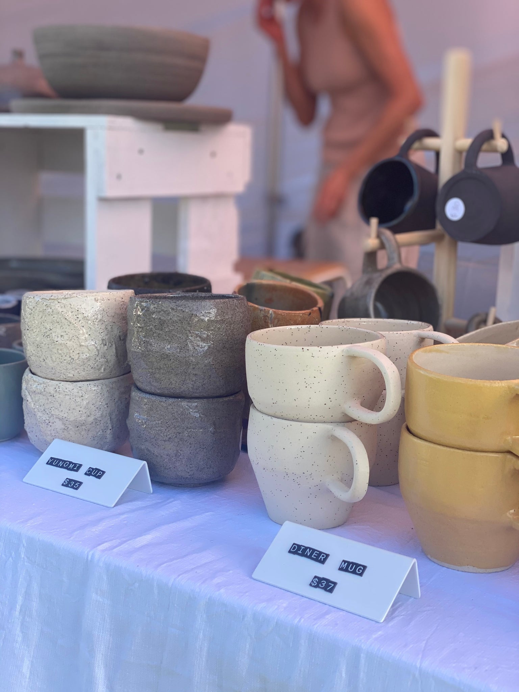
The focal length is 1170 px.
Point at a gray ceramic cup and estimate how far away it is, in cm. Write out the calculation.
Position in the image: (188, 343)
Edge pixels: (126, 342), (244, 346)
Size in the image = √((244 − 126)² + (346 − 342)²) = 118 px
Real size ≈ 9.7 cm
Depth = focal length × real size ÷ size in the image = 1170 × 9.7 ÷ 118 = 96.2 cm
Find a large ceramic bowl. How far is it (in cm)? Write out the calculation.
Position in the image: (121, 62)
Edge pixels: (38, 56), (204, 66)
Size in the image = √((204 − 38)² + (66 − 56)²) = 166 px
Real size ≈ 20.4 cm
Depth = focal length × real size ÷ size in the image = 1170 × 20.4 ÷ 166 = 143.8 cm
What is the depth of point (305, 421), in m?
0.903
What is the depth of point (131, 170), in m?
1.455
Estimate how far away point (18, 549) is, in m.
0.932
